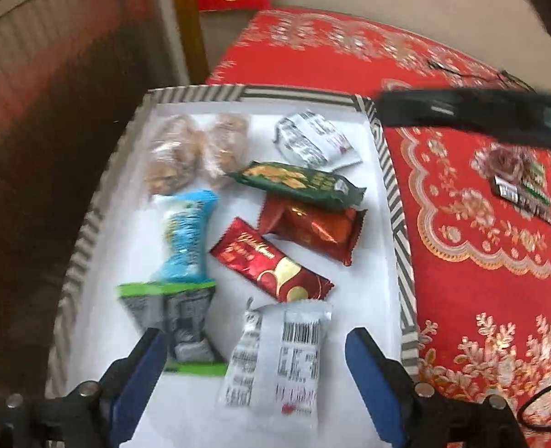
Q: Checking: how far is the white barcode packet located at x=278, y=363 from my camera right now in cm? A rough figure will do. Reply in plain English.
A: Close to 14 cm.
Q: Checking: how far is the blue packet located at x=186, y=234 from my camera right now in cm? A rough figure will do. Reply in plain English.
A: Close to 17 cm.
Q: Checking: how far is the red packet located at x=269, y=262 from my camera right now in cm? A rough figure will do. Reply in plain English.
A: Close to 18 cm.
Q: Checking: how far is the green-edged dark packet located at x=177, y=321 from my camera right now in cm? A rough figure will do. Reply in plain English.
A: Close to 14 cm.
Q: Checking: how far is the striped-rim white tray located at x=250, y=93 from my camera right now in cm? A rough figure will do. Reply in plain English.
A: Close to 25 cm.
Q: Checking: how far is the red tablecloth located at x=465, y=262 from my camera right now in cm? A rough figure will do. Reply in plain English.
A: Close to 21 cm.
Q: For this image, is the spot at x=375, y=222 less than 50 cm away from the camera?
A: Yes
